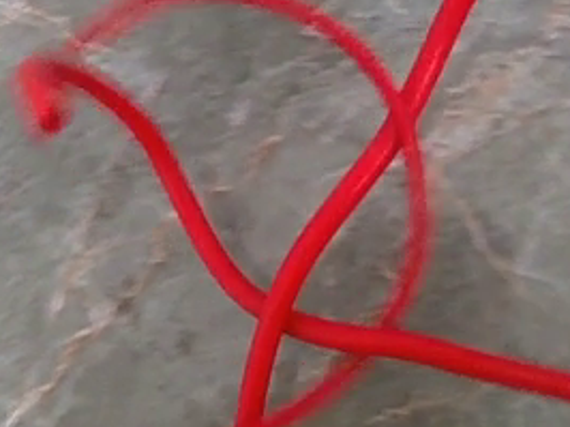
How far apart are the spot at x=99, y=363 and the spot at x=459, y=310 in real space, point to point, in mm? Between the spot at x=99, y=363 and the spot at x=459, y=310, the distance is 47 millimetres.
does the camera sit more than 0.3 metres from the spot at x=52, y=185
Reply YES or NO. NO
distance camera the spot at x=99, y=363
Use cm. Relative to the camera, the spot at x=99, y=363 sits at a depth of 11.1 centimetres.
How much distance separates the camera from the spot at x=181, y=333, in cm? The spot at x=181, y=333 lies at roughly 11.0 centimetres from the camera.
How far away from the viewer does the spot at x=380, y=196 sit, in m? In this image, the depth of the spot at x=380, y=196 is roughly 0.109 metres.
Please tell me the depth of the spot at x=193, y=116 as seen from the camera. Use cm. From the viewpoint of this photo, the spot at x=193, y=116 is 11.3 centimetres away.
